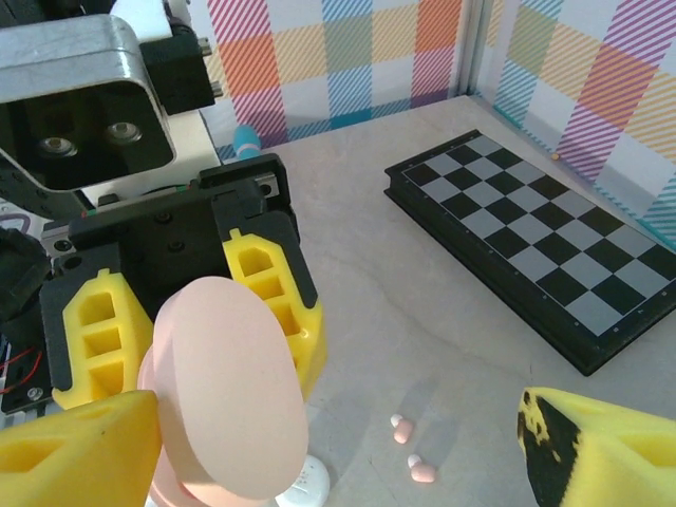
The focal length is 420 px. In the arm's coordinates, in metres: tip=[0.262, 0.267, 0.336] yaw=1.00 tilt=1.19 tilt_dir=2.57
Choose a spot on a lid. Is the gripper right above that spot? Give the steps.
Lid: pixel (227, 391)
Going straight down, the gripper lands: below the picture
Error right in the picture ≈ -0.026 m
Error up in the picture ≈ 0.006 m
Picture right, in the arm's axes = (cos(yaw), sin(yaw)) = (cos(1.00), sin(1.00)) = (0.540, 0.841)
Picture up, in the arm's axes = (-sin(yaw), cos(yaw)) = (-0.841, 0.540)
Move = error right × picture right + error up × picture up = -0.026 × (0.540, 0.841) + 0.006 × (-0.841, 0.540) = (-0.019, -0.019) m
Goal = tip + move = (0.262, 0.267) + (-0.019, -0.019) = (0.243, 0.248) m
Length of the move = √((-0.019)² + (-0.019)²) = 0.027 m
Lined up (within 0.02 m)? 0.027 ≥ 0.02, so no
